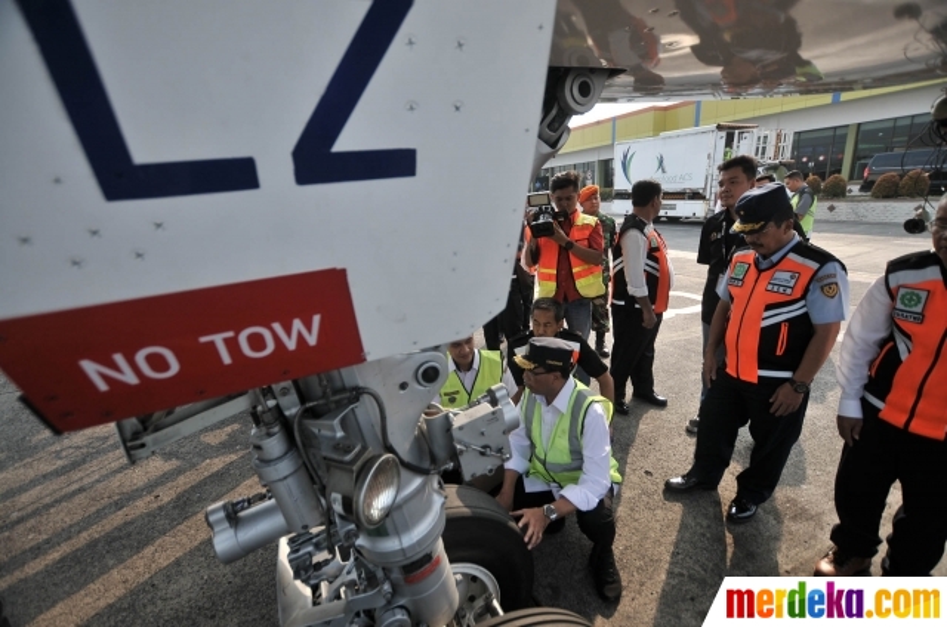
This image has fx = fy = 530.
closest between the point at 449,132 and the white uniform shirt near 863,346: The point at 449,132.
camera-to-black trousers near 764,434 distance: 8.6 ft.
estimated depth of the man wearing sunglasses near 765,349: 8.2 ft.
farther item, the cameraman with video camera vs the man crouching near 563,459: The cameraman with video camera.
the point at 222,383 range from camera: 3.7 ft.
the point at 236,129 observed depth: 3.4 ft.
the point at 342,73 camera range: 3.5 ft.
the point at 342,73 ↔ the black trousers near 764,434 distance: 8.3 ft.
